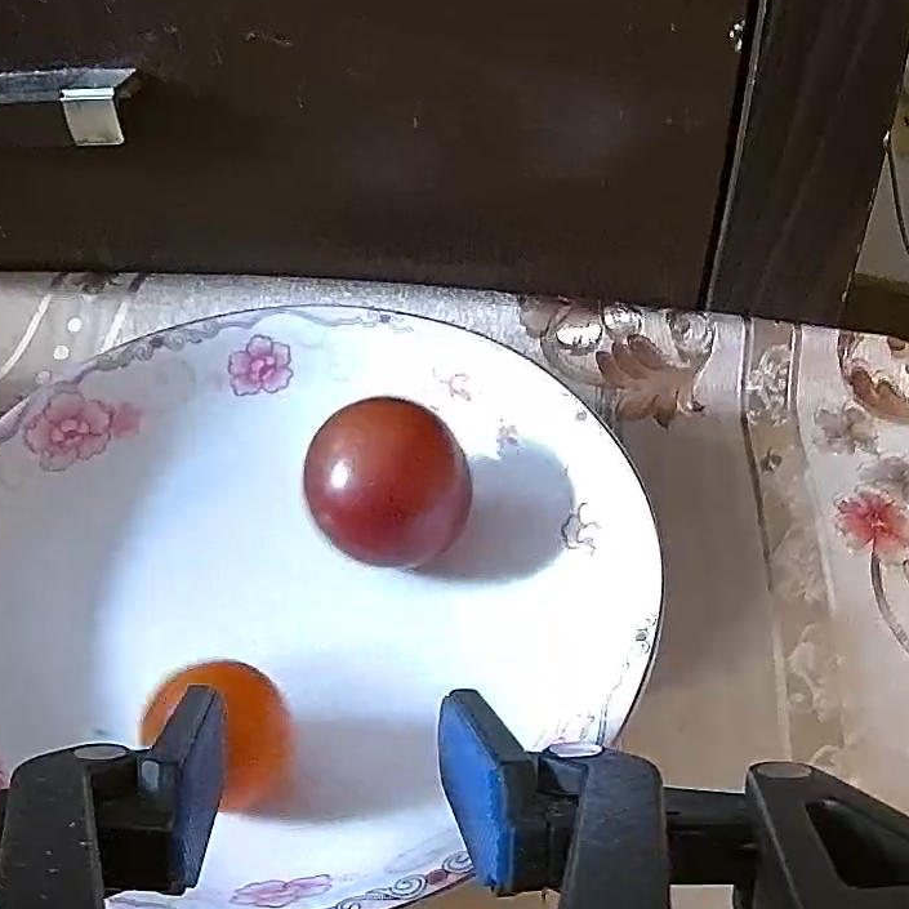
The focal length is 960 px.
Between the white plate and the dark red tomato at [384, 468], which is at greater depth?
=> the white plate
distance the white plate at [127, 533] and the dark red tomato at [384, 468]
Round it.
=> 8 cm
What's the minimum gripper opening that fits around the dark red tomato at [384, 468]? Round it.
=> 4 cm
